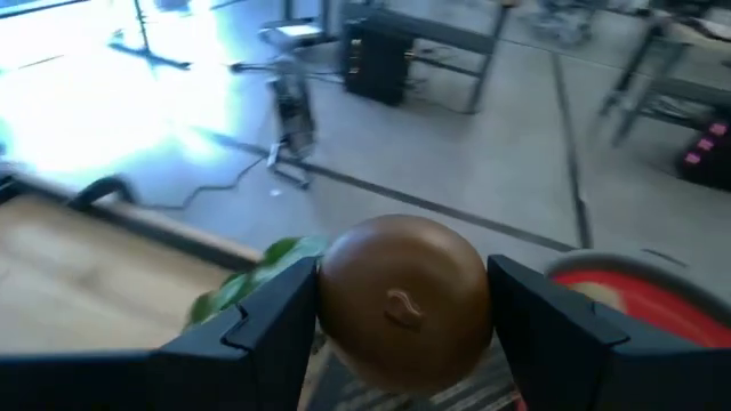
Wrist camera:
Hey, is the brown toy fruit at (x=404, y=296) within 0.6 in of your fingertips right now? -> nope
